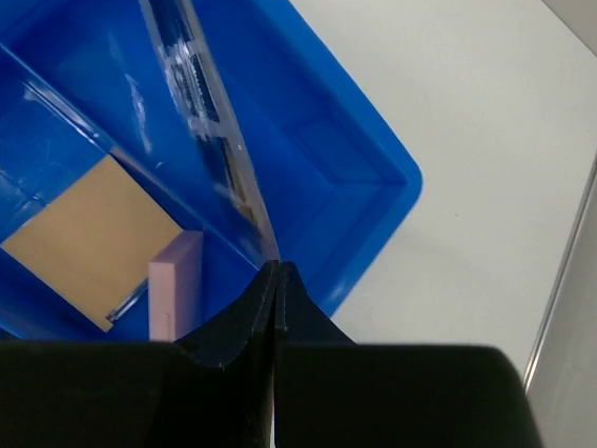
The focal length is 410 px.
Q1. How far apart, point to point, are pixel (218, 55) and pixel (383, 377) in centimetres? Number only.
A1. 23.7

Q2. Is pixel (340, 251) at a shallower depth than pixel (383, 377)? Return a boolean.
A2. false

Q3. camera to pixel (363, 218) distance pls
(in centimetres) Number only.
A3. 22.1

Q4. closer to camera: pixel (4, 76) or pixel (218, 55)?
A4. pixel (4, 76)

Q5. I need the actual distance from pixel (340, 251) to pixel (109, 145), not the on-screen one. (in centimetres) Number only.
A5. 13.4

